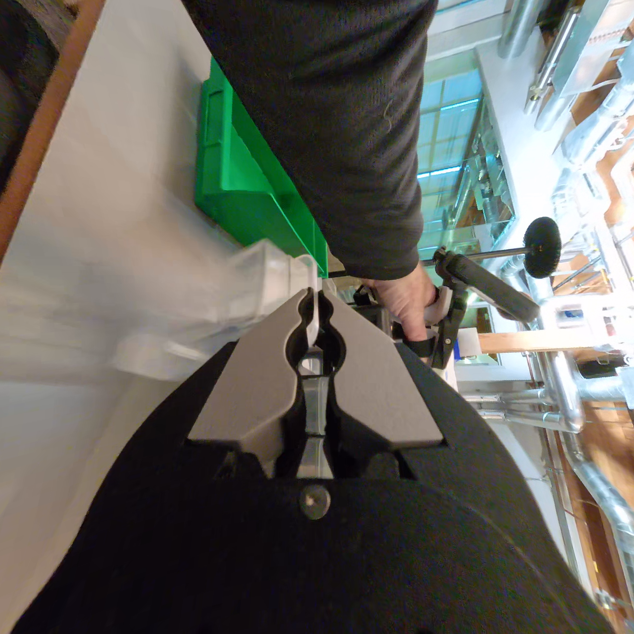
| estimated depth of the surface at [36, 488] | 16.1cm |
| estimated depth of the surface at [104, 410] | 20.2cm |
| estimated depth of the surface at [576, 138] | 261.3cm |
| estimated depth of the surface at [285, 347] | 9.2cm |
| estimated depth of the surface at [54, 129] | 18.6cm |
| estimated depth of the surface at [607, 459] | 310.4cm |
